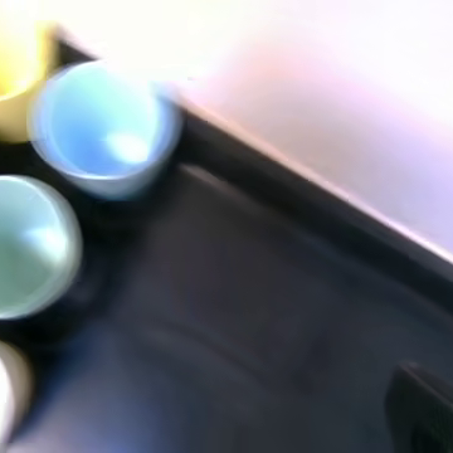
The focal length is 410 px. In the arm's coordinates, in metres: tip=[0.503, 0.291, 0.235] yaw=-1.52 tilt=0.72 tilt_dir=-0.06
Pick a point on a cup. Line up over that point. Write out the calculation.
Cup: at (105, 126)
Where the gripper would land: (160, 339)
Error right in the image ≈ -0.041 m
Error up in the image ≈ 0.130 m
Image right, in the arm's axes = (cos(yaw), sin(yaw)) = (cos(-1.52), sin(-1.52)) = (0.051, -0.999)
Image up, in the arm's axes = (-sin(yaw), cos(yaw)) = (0.999, 0.051)
Move = error right × image right + error up × image up = -0.041 × (0.051, -0.999) + 0.130 × (0.999, 0.051) = (0.128, 0.048) m
Target = tip + move = (0.503, 0.291) + (0.128, 0.048) = (0.631, 0.339) m
Distance to move = √(0.128² + 0.048²) = 0.137 m
Lined up before the move (within 0.02 m)? 0.137 ≥ 0.02, so no
